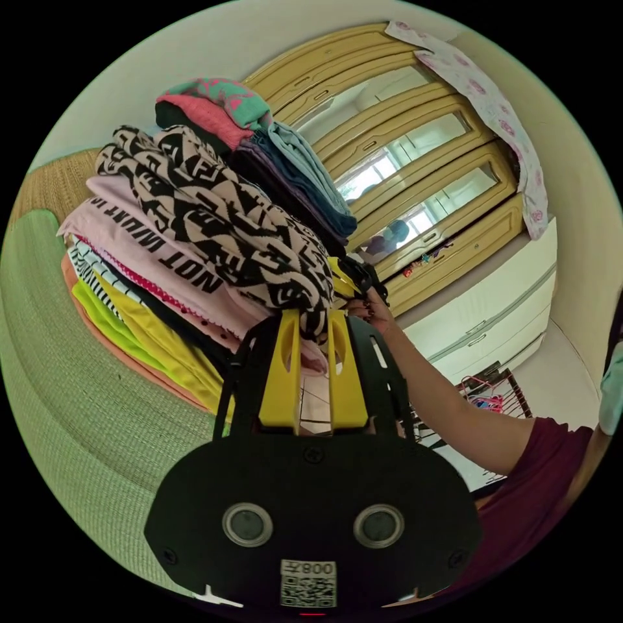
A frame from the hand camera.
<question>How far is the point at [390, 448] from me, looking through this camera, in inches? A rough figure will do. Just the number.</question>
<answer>2</answer>
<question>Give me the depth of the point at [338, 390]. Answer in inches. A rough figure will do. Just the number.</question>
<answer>3</answer>
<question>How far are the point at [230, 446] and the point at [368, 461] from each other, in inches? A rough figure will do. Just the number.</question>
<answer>2</answer>
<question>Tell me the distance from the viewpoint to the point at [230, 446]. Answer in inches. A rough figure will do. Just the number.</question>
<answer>2</answer>
